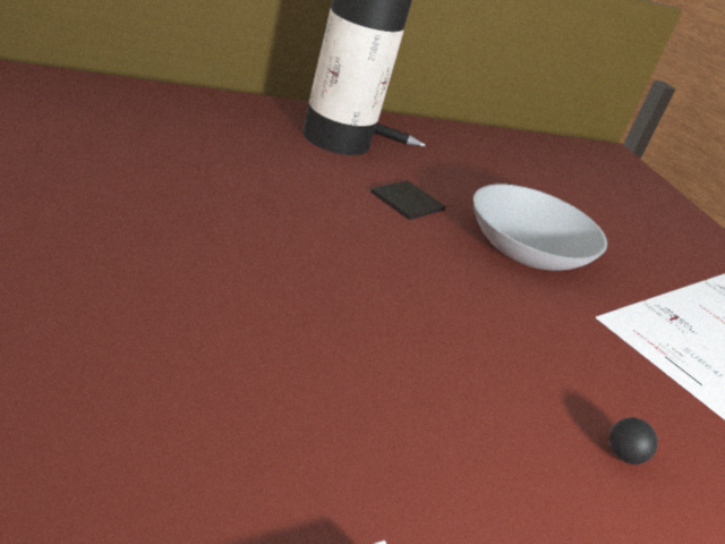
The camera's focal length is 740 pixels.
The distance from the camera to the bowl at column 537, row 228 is 0.858 m.
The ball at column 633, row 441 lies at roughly 0.552 m from the camera.
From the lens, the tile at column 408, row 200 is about 0.839 m away.
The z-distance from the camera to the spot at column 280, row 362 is 0.566 m.
